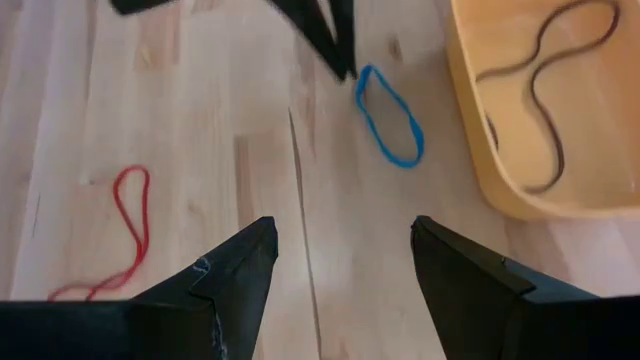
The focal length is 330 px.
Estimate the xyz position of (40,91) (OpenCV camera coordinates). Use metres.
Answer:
(-0.250, -0.077, 0.290)

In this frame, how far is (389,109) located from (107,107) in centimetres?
23.0

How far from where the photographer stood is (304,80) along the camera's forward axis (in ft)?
0.795

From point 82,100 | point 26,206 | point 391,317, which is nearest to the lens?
point 391,317

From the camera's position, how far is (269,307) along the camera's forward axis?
0.198 m

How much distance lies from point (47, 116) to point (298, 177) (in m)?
0.235

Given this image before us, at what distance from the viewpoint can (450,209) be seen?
0.196 metres

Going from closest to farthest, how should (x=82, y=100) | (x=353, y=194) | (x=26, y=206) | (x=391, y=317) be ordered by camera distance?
(x=391, y=317) → (x=353, y=194) → (x=26, y=206) → (x=82, y=100)

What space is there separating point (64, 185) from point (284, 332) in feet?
0.684

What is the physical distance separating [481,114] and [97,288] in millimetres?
261

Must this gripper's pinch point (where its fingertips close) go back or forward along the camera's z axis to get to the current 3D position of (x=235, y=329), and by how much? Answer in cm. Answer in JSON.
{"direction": "back", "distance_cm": 4.1}

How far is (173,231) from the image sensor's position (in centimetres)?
22.5

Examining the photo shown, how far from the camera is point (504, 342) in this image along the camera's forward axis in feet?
0.207

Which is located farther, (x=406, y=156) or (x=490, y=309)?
(x=406, y=156)

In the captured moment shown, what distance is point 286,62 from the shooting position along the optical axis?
0.820 feet

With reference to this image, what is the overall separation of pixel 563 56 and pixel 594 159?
0.229ft

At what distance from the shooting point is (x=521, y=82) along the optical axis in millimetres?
207

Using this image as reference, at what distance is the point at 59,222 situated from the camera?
24.4 cm

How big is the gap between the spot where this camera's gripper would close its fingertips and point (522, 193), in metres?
0.080

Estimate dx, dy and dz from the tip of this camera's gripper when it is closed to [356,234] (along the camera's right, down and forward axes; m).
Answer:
(0.013, 0.017, 0.092)

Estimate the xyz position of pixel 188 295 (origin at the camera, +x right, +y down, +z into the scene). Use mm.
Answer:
(-23, 21, 58)

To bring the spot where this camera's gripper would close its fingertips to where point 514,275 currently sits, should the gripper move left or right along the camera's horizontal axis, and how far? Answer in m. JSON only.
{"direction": "right", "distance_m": 0.030}

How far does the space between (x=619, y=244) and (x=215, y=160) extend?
9.84 inches

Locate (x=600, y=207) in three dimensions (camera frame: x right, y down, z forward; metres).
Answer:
(0.155, 0.017, 0.176)

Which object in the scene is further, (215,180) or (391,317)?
(215,180)

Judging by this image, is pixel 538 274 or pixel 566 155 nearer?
pixel 538 274

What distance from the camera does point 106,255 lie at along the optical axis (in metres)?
0.229
